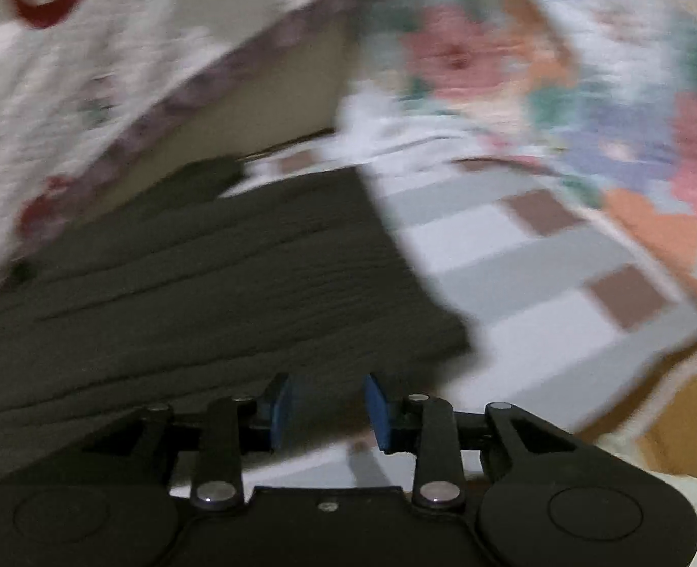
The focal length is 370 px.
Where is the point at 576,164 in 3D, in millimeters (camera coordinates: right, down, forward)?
(249, -129, 343)

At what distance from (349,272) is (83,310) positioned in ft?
1.008

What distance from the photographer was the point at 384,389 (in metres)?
0.109

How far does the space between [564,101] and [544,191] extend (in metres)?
0.141

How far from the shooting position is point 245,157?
21.76 inches

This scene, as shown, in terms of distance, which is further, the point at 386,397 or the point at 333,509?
the point at 386,397

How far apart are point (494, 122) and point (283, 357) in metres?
0.411

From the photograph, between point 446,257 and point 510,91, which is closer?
point 446,257

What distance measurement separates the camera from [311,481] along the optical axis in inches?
8.12

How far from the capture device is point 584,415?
19.6cm

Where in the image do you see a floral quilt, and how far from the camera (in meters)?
[584, 85], 0.338 meters

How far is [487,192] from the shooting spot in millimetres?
375

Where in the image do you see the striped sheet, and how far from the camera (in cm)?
(532, 290), 27.7 cm

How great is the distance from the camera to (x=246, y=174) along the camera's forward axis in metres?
0.508

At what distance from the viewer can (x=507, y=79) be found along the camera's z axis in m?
0.462

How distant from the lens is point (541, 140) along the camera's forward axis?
39.5 centimetres

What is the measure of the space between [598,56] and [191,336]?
51.8 cm

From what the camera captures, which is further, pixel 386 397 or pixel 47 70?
pixel 47 70

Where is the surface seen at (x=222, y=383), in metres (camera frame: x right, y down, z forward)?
(-0.092, 0.073, 0.259)
